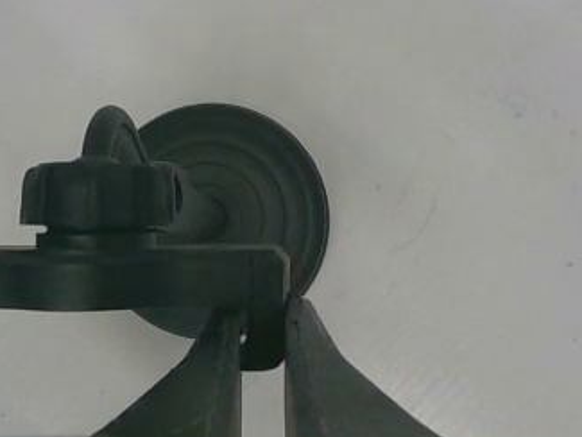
Quick one: depth of point (316, 142)? Tell me briefly.
Approximately 35.5 centimeters.

distance camera point (117, 353)
Tell me briefly.
It's 33.5 centimeters away.

Camera-to-point (434, 59) range? Tell me briefly.
The camera is 36.3 centimeters from point (434, 59).

What's the as-the-crow-flies distance from point (382, 240) to point (117, 353)? Tell me briefly.
Somewhere around 14.0 centimeters.

What is the depth value of point (348, 185)? Tell me briefly.
That's 35.0 centimeters.

